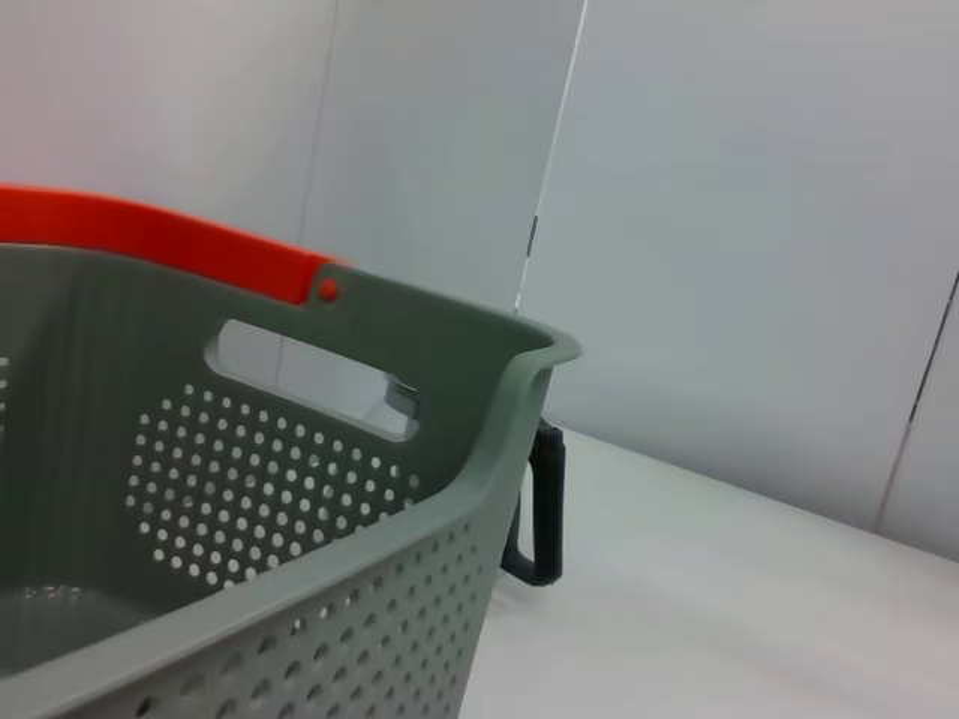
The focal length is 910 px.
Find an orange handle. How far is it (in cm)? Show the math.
Position in the image: (167, 241)
Edge pixels: (158, 263), (170, 210)
Span in the image = sqrt((170 - 158)^2 + (263 - 210)^2) = 54 px
Actual span: about 2.4 cm
Distance from the camera = focal length * actual span / span in the image = 910 * 2.4 / 54 = 40.4 cm
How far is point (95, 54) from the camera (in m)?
0.44
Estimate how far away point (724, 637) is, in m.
0.55
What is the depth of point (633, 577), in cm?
60.7
